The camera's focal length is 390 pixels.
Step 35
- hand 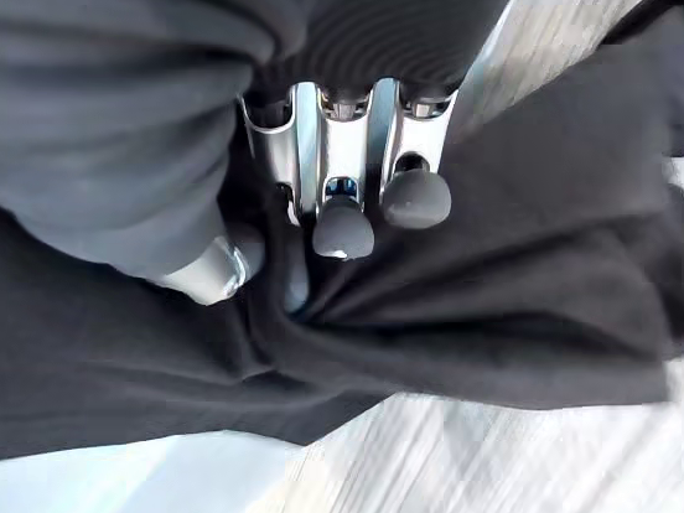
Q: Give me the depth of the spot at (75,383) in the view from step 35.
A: 11.6 centimeters.
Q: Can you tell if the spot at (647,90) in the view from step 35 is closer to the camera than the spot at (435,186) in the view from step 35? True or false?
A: False.
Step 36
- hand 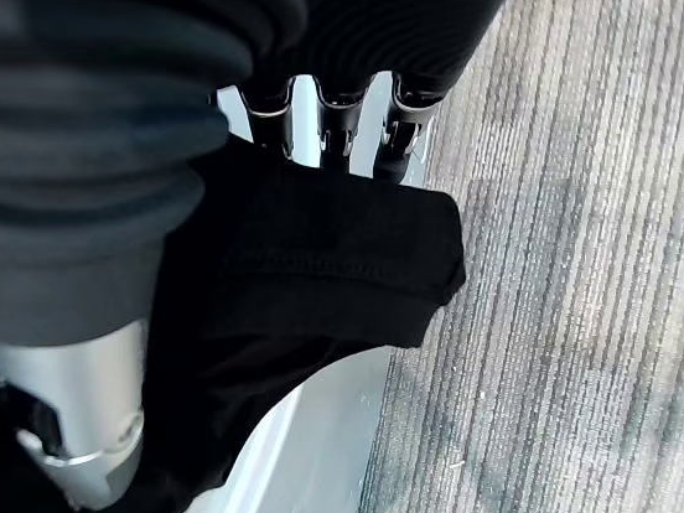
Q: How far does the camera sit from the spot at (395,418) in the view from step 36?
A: 38.1 centimeters.
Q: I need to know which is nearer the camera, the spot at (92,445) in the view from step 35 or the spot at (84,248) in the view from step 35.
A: The spot at (84,248) in the view from step 35.
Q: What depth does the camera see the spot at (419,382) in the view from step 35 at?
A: 14.5 centimeters.
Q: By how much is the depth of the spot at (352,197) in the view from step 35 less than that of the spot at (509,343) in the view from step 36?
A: 21.7 centimeters.
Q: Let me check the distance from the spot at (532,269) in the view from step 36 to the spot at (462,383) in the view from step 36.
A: 11.5 centimeters.
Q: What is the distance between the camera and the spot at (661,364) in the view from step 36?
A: 30.0 centimeters.
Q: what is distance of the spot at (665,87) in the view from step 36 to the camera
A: 30.3 centimeters.
